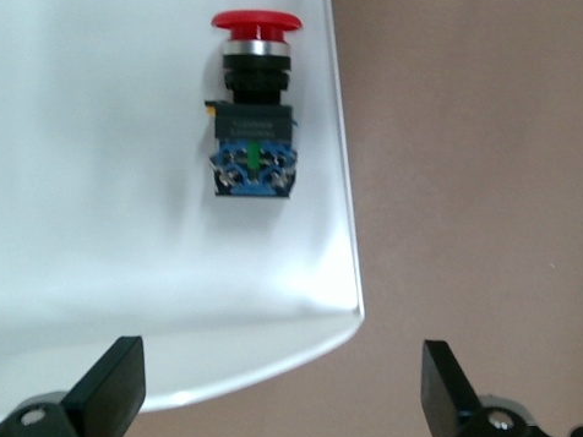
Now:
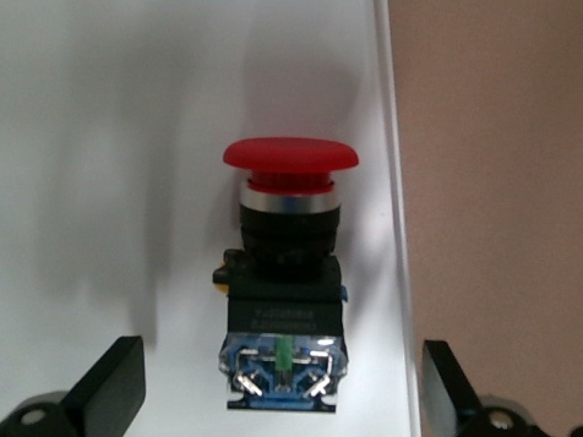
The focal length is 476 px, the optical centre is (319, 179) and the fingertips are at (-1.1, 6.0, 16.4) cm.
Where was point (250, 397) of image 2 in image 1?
[231, 188]
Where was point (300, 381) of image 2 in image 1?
[265, 176]
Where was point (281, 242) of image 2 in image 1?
[249, 74]
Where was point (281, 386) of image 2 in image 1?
[252, 180]
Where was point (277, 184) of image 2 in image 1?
[247, 34]
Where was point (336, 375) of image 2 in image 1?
[289, 172]
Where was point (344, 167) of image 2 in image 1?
[294, 28]
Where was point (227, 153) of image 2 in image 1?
[213, 19]
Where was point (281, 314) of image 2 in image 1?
[250, 125]
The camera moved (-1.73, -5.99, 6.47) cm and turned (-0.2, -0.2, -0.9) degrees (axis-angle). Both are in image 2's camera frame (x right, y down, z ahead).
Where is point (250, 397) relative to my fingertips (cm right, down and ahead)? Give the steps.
In image 1: (231, 188)
Lens distortion: small
Corrected for the turn = (231, 188) rotated by (0.2, 0.2, 0.9) degrees = (233, 185)
Disparity in y = 185 − 397 = -212 px
Pixels from centre = 185 − 179 = 6 px
Depth = (focal length × move down − pixels from centre × move ahead) / disparity = (476 × (-5.99) − 6 × 6.47) / (-212) = (-2851.24 − 38.82) / (-212) = -2890.06 / (-212) = 13.6 cm
Right of the camera = (x − centre x) × depth / focal length = (250 − 319) × 13.6 / 476 = -2.0 cm
Down from the camera = (y − centre y) × depth / focal length = (397 − 179) × 13.6 / 476 = 6.2 cm
From the fingertips = (right, down, depth) − fingertips = (-2.0, 6.2, 13.6) − (-1.1, 6.0, 16.4) = (-0.9, 0.2, -2.8) cm
Between the fingers? maybe
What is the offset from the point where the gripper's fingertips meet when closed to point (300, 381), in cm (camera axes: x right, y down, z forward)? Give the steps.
In image 1: (265, 176)
Lens distortion: small
Corrected for the turn = (265, 176) rotated by (0.2, 0.2, 0.9) degrees = (267, 174)
Disparity in y = 174 − 381 = -207 px
Pixels from centre = 174 − 179 = -5 px
Depth = (focal length × move down − pixels from centre × move ahead) / disparity = (476 × (-5.99) − (-5) × 6.47) / (-207) = (-2851.24 − (-32.35)) / (-207) = -2818.89 / (-207) = 13.6 cm
Right of the camera = (x − centre x) × depth / focal length = (300 − 319) × 13.6 / 476 = -0.5 cm
Down from the camera = (y − centre y) × depth / focal length = (381 − 179) × 13.6 / 476 = 5.8 cm
From the fingertips = (right, down, depth) − fingertips = (-0.5, 5.8, 13.6) − (-1.1, 6.0, 16.4) = (0.6, -0.2, -2.8) cm
Between the fingers? maybe
